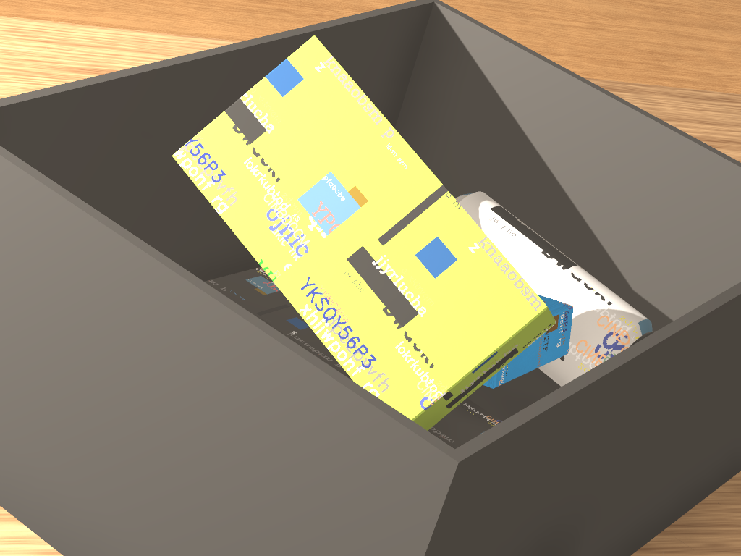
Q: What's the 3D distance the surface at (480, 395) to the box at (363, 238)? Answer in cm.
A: ~22.7 cm
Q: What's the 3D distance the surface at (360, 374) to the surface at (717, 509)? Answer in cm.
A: Straight line: 28.5 cm.
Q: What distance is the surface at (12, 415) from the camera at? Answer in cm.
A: I'd estimate 85.9 cm.
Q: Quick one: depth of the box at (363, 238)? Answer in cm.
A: 88.3 cm from the camera.
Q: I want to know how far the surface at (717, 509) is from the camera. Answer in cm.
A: 105.2 cm or so.
